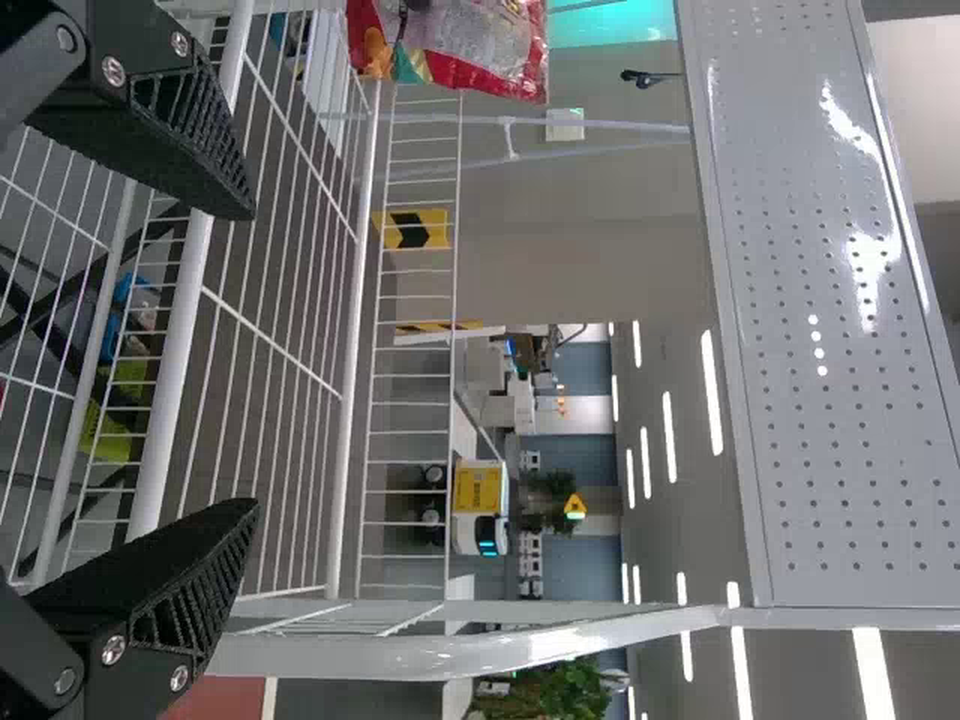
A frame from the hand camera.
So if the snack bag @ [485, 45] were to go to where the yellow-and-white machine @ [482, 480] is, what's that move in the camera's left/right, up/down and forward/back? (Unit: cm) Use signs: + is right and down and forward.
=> (-3.6, 133.0, 422.9)
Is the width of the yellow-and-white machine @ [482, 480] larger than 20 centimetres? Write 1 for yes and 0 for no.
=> 1
